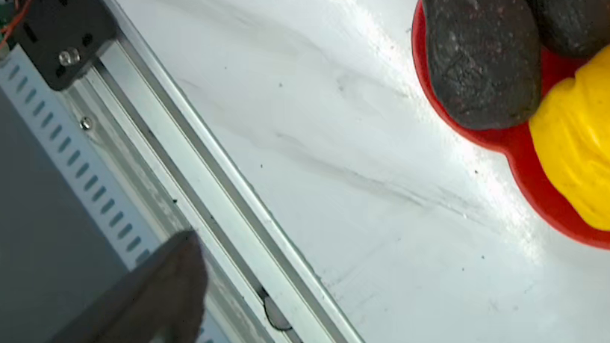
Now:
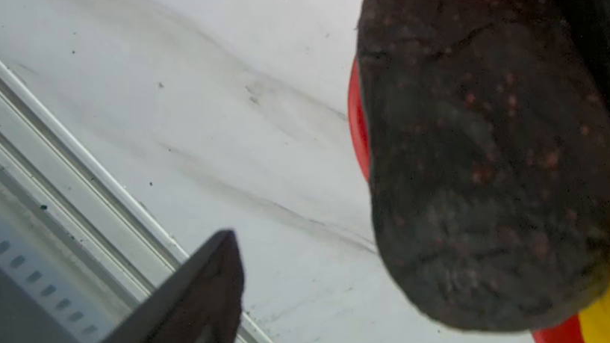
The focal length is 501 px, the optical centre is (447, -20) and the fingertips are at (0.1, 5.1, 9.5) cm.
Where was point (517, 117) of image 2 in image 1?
out of view
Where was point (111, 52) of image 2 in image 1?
[251, 65]
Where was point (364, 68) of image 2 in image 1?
out of view
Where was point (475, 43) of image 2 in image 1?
out of view
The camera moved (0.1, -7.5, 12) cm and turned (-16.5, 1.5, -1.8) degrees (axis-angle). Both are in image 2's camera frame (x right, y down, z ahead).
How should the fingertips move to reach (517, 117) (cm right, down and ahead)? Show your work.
Match in image 1: out of view, so can't triangulate
Depth ≈ 8.1 cm
Right of the camera = (x - centre x) * depth / focal length = (517 - 447) * 8.1 / 501 = 1.1 cm
Down from the camera = (y - centre y) * depth / focal length = (117 - (-20)) * 8.1 / 501 = 2.2 cm
Offset = (right, down, depth) - fingertips = (1.1, 2.2, 8.1) - (0.1, 5.1, 9.5) = (1.0, -2.9, -1.4) cm
If I closed now, would that point be between the fingertips? no
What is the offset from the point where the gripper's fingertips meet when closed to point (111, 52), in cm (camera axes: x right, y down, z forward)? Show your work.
Match in image 1: (251, 65)
Lens distortion: small
Corrected for the turn = (251, 65) rotated by (16.5, -1.5, 1.8) degrees = (236, -87)
Disparity in y = -87 - 52 = -139 px
Pixels from centre = -87 - (-20) = -67 px
Depth = (focal length * move down - pixels from centre * move ahead) / disparity = (501 * (-7.5) - (-67) * 12) / (-139) = (-3757.5 - (-804)) / (-139) = -2953.5 / (-139) = 21.2 cm
Right of the camera ≈ -14.2 cm
Down from the camera ≈ 2.9 cm
Offset = (right, down, depth) - fingertips = (-14.2, 2.9, 21.2) - (0.1, 5.1, 9.5) = (-14.3, -2.2, 11.7) cm
If I closed now, would that point be between the fingertips? no
